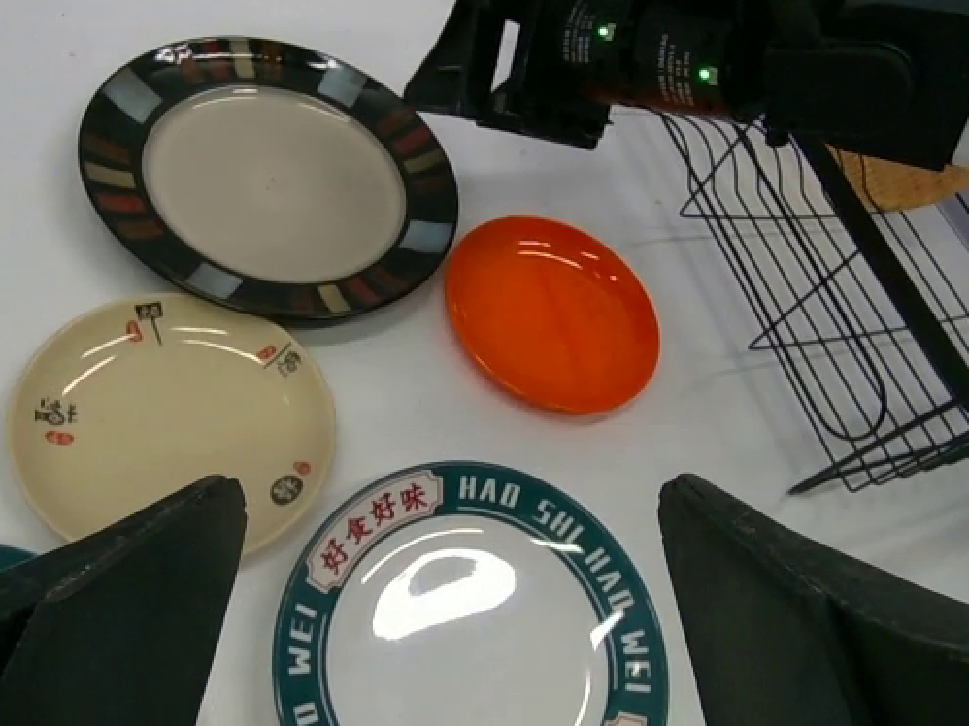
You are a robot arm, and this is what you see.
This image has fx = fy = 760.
* **the dish rack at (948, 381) vs the beige plate at (158, 393) closer to fingers:** the beige plate
